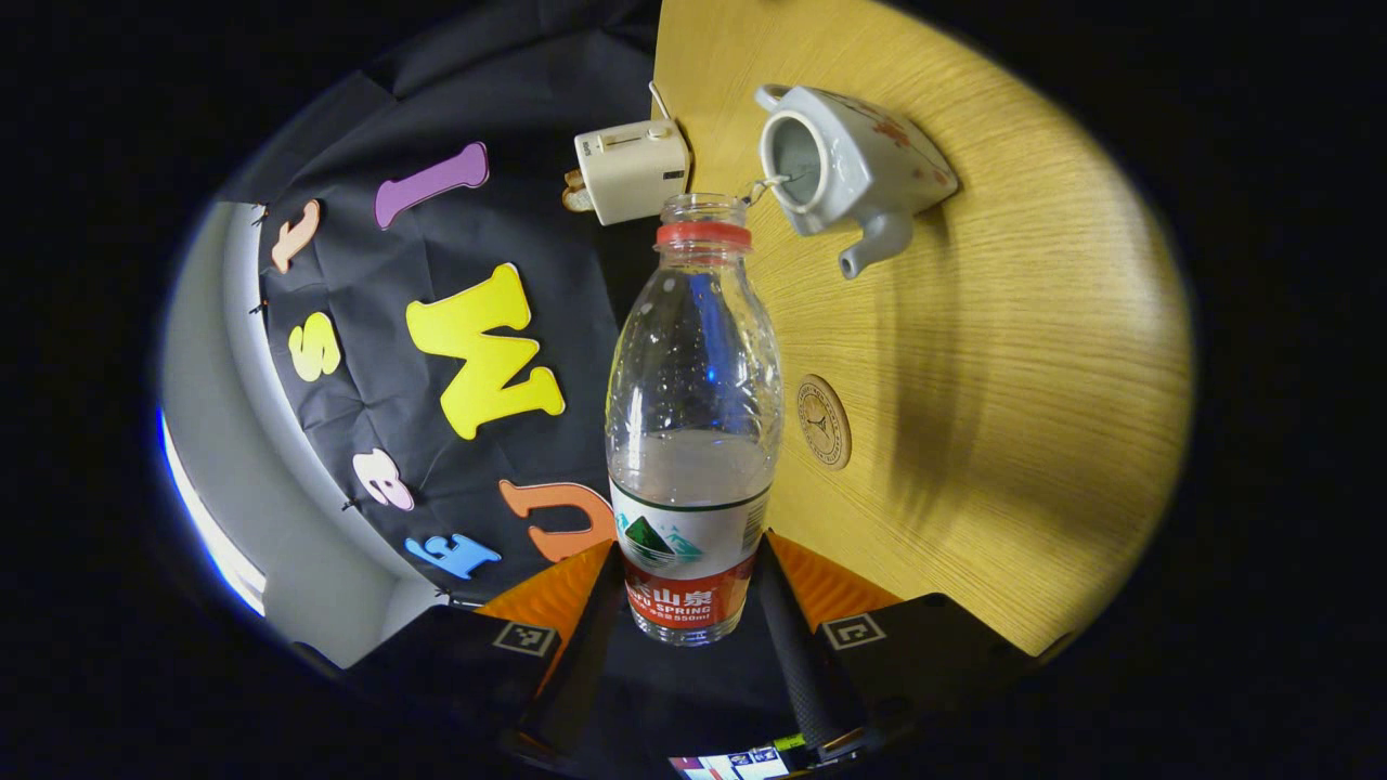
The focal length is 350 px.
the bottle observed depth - 0.094 metres.
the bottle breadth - 0.054 metres.
